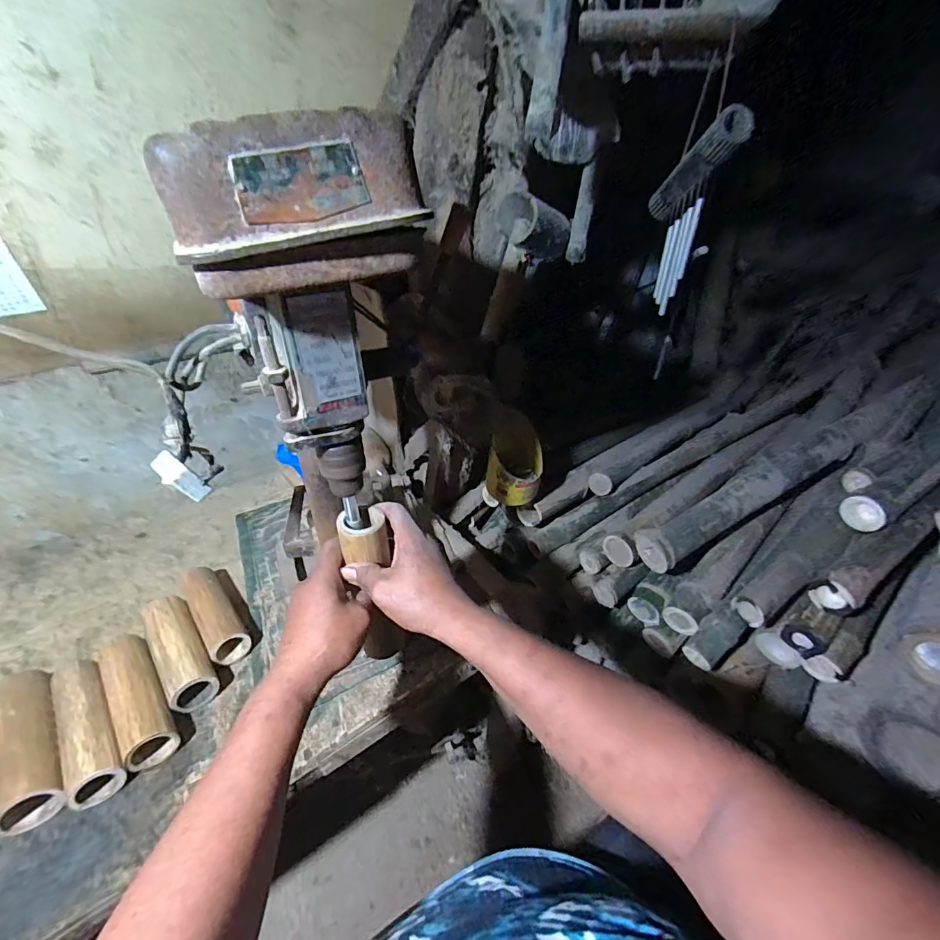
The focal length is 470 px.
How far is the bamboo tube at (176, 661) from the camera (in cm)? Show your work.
Opposite edges: (160, 598), (200, 708)
Actual size: about 16.2 cm
Size in the image = sqrt((200 - 160)^2 + (708 - 598)^2) = 117 px
Depth = focal length * actual size / size in the image = 470 * 16.2 / 117 = 65.1 cm
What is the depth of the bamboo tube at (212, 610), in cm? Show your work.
Opposite edges: (193, 568), (237, 662)
Actual size: about 15.7 cm
Size in the image = sqrt((237 - 193)^2 + (662 - 568)^2) = 104 px
Depth = focal length * actual size / size in the image = 470 * 15.7 / 104 = 71.0 cm
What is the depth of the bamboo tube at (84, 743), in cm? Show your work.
Opposite edges: (63, 666), (102, 802)
Actual size: about 17.1 cm
Size in the image = sqrt((102 - 63)^2 + (802 - 666)^2) = 141 px
Depth = focal length * actual size / size in the image = 470 * 17.1 / 141 = 57.0 cm
